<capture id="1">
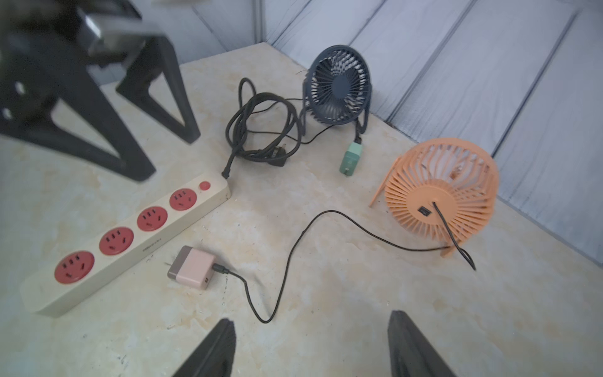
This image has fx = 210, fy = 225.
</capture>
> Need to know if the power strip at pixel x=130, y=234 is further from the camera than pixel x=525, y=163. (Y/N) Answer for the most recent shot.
N
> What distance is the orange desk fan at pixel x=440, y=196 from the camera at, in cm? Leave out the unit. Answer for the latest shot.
26.3
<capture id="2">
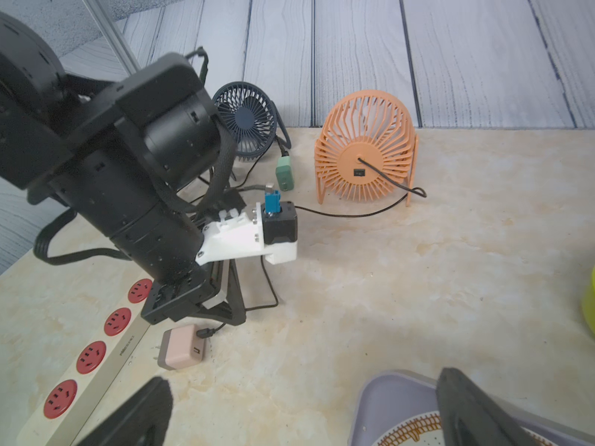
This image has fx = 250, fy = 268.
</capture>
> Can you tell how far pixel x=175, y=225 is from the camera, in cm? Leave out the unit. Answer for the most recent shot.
18.9
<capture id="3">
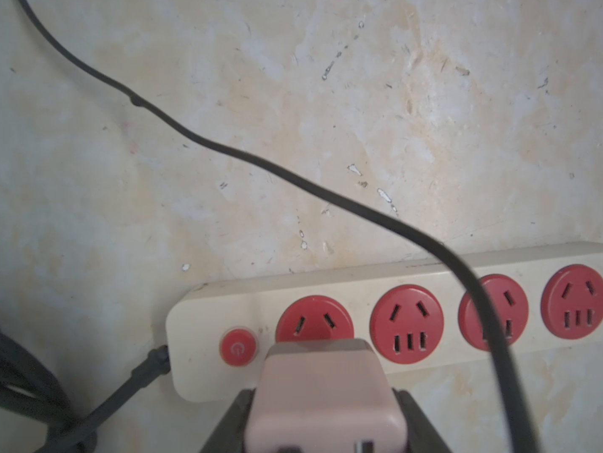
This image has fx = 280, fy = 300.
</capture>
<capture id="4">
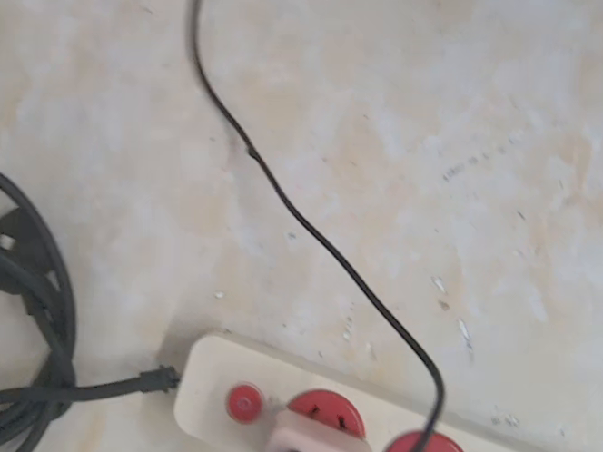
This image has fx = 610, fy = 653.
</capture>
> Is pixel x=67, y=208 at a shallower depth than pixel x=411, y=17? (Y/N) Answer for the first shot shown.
Y
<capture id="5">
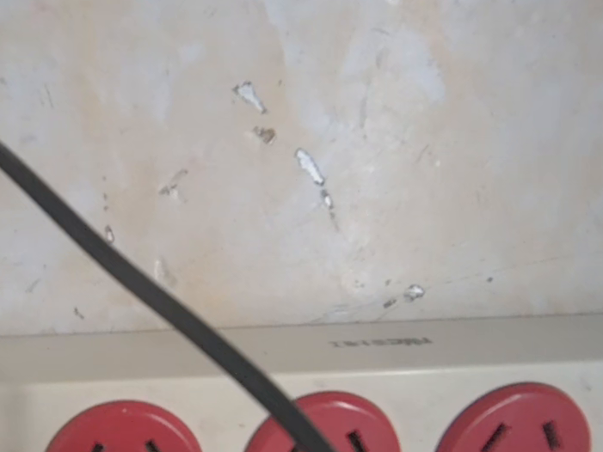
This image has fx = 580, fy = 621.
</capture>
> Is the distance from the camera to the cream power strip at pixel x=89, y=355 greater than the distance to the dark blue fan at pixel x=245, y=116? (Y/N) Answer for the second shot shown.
N
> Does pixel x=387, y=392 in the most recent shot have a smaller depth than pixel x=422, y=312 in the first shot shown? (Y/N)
Y
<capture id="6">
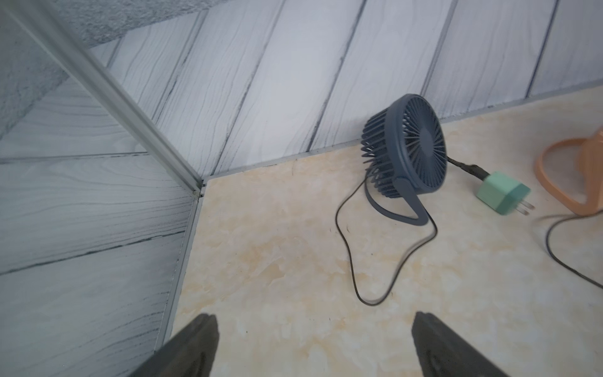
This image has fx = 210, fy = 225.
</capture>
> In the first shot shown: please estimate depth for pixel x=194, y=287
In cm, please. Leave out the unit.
26.3
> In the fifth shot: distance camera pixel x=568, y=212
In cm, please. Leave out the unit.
17.5
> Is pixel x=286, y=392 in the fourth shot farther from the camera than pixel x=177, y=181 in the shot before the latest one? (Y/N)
Y
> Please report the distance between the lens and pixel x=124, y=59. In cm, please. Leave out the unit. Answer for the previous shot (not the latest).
12.5
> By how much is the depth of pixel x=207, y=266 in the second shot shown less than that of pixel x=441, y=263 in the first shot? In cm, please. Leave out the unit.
11.7
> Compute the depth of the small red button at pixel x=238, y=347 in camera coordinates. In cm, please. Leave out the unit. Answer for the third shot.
12.7
